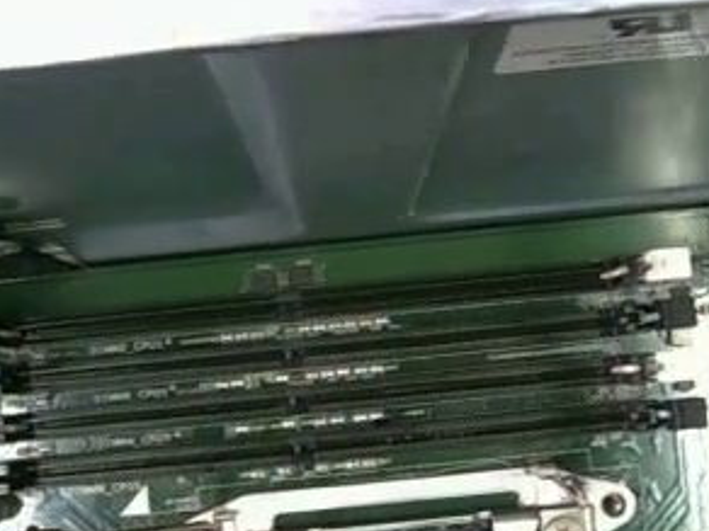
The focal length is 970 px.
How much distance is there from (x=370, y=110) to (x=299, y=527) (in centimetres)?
11.0

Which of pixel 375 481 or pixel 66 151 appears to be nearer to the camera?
pixel 66 151

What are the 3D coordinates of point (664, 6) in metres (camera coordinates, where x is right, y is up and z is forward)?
(0.021, 0.017, 0.066)

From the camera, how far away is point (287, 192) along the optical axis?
6.59 inches

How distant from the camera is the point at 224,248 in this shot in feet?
0.68

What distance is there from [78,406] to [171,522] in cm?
3.2

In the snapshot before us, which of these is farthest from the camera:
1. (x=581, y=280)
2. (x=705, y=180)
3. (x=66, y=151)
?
(x=581, y=280)

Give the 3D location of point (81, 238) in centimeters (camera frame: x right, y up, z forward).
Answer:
(-5.5, 0.5, 19.6)

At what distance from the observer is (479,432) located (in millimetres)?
207

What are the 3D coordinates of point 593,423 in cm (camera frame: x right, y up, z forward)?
(5.2, -3.4, 20.7)

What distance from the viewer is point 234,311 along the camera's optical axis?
210mm

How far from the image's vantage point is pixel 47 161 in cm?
14.1

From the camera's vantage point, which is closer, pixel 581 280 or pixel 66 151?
pixel 66 151

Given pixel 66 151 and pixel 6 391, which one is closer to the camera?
pixel 66 151

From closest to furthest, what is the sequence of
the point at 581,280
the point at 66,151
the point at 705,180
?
the point at 66,151, the point at 705,180, the point at 581,280

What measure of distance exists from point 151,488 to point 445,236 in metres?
0.08

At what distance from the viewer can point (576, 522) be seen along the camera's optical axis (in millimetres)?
201

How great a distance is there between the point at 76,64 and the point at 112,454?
15.4 cm

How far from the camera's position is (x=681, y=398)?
7.62 inches

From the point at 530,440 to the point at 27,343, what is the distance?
0.11 m

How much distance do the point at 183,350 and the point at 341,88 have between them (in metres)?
0.11

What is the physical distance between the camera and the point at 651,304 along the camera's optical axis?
0.20 m

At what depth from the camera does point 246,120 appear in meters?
0.13
